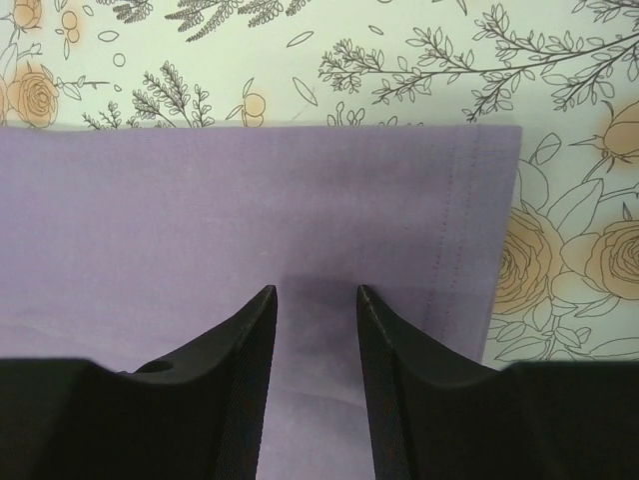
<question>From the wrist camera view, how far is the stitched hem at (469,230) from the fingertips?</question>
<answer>6.0 cm</answer>
